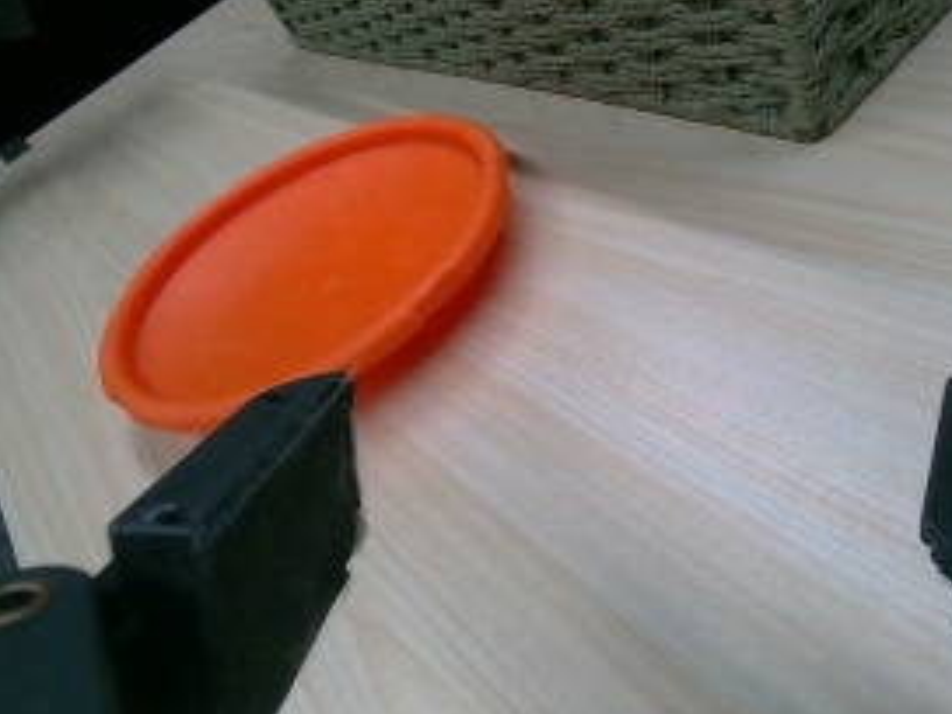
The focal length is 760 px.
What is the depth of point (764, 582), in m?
0.144
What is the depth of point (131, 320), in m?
0.264
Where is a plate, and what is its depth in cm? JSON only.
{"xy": [302, 260], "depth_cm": 27.8}
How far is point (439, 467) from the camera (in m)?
0.196
